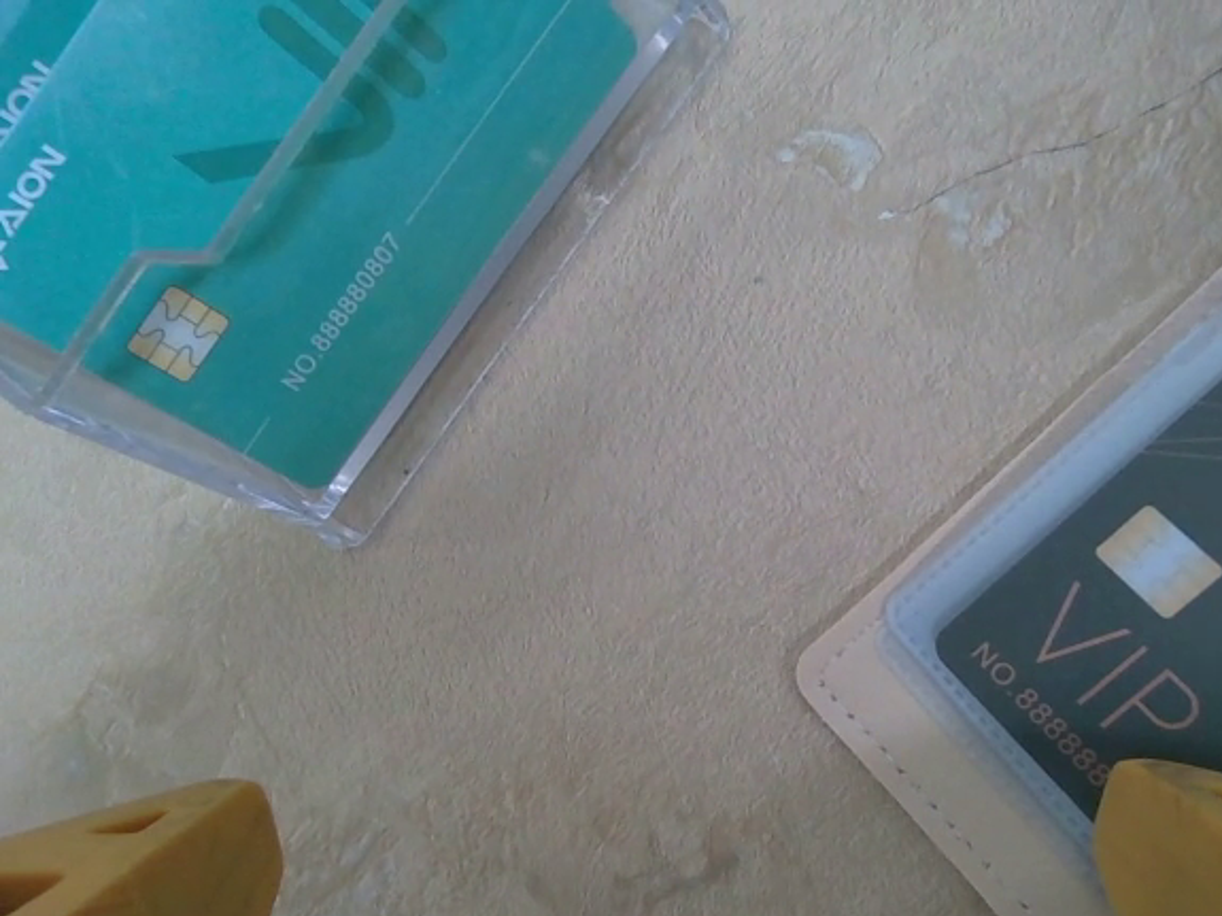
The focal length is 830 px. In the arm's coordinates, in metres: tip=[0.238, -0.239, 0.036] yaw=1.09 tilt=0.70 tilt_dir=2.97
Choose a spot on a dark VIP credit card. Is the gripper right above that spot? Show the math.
Dark VIP credit card: at (1212, 577)
Where the gripper would land: (717, 784)
Gap right in the picture: about 0.062 m
Gap up in the picture: about 0.027 m
Picture right, in the arm's axes = (cos(yaw), sin(yaw)) = (cos(1.09), sin(1.09)) = (0.462, 0.887)
Picture up, in the arm's axes = (-sin(yaw), cos(yaw)) = (-0.887, 0.462)
Move = gap right * picture right + gap up * picture up = 0.062 * (0.462, 0.887) + 0.027 * (-0.887, 0.462) = (0.005, 0.067) m
New position = tip + move = (0.238, -0.239) + (0.005, 0.067) = (0.243, -0.172) m
Distance to move = sqrt(0.005^2 + 0.067^2) = 0.067 m
Lined up (within 0.02 m)? 0.067 >= 0.02, so no
